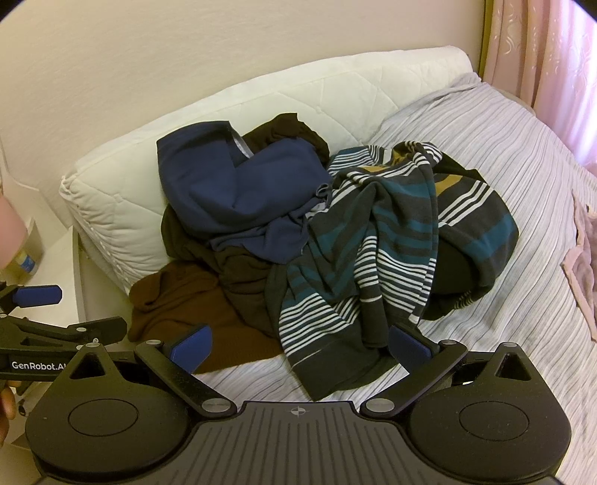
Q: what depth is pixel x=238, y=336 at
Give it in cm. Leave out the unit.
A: 36.3
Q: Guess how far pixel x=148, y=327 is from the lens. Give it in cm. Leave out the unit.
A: 40.3
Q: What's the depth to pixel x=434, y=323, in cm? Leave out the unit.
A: 36.7
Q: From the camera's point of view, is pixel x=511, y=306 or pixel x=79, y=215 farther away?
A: pixel x=79, y=215
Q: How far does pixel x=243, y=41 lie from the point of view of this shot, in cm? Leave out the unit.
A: 46.1
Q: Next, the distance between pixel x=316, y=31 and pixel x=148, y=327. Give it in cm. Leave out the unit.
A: 72.8
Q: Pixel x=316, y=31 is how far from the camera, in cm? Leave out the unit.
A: 51.1
